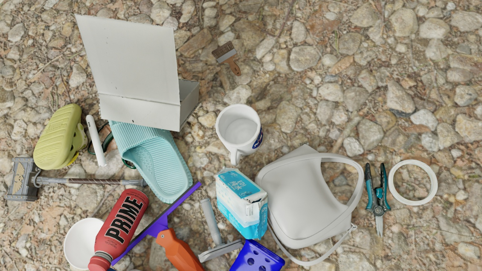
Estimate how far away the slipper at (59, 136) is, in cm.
79.5
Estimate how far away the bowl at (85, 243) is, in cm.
73.4
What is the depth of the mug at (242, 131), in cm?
73.2
